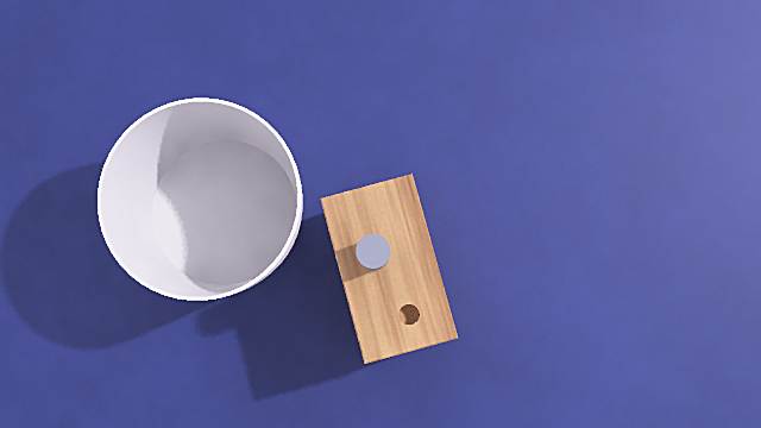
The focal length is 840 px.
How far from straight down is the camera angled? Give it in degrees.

6 degrees

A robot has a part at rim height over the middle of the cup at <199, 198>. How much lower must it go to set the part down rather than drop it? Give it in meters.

0.050 m

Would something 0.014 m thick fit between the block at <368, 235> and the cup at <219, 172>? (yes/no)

no

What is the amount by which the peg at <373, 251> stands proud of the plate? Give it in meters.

0.020 m

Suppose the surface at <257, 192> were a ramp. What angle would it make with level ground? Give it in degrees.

0 degrees

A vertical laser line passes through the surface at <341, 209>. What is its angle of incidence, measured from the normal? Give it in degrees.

0 degrees

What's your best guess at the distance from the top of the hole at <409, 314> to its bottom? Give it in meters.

0.005 m

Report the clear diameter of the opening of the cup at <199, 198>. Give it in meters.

0.071 m

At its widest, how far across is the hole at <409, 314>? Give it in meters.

0.008 m

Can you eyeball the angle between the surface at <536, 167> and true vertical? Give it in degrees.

90 degrees

